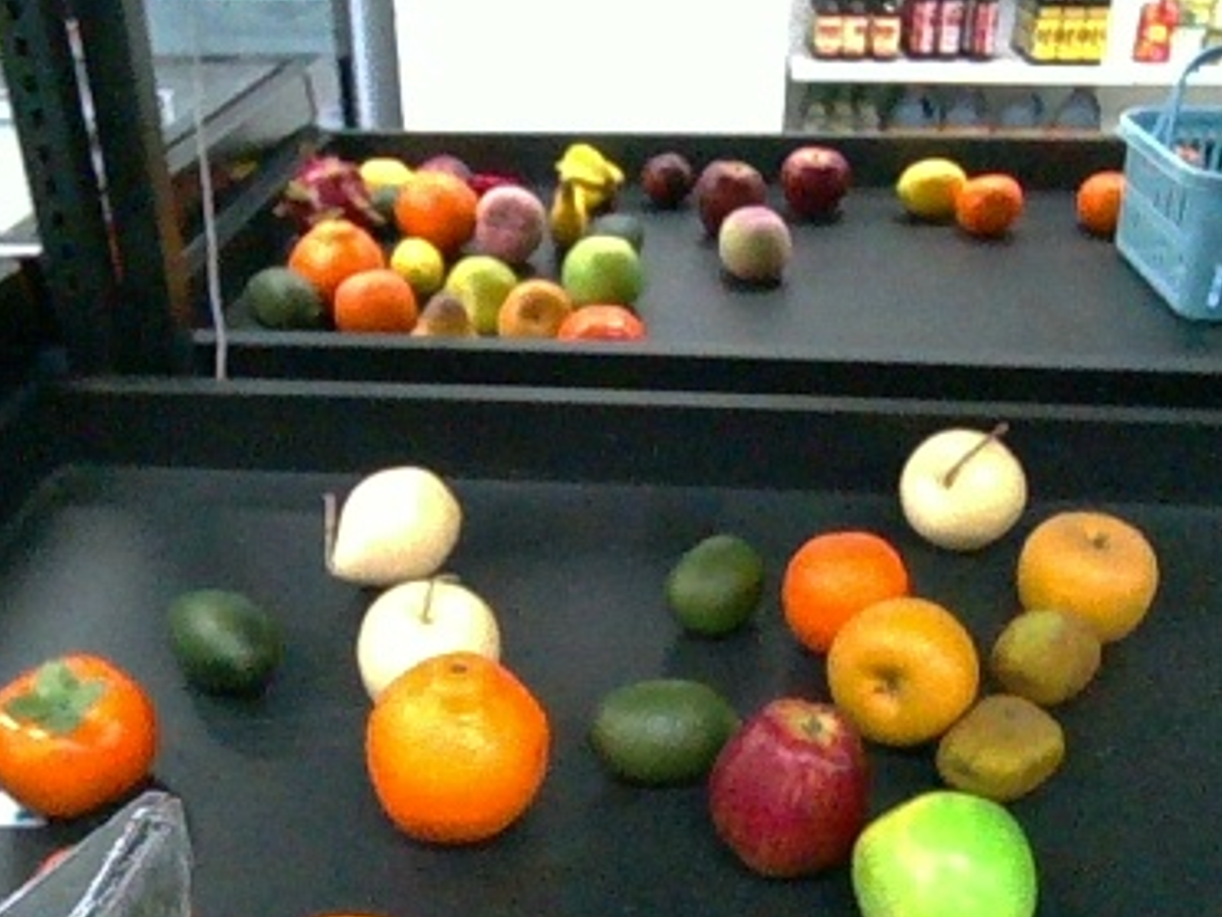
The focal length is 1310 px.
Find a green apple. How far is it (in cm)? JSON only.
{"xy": [944, 882], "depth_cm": 58.8}
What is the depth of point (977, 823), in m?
0.60
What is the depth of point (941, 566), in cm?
94.7
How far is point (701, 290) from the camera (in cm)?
149.5
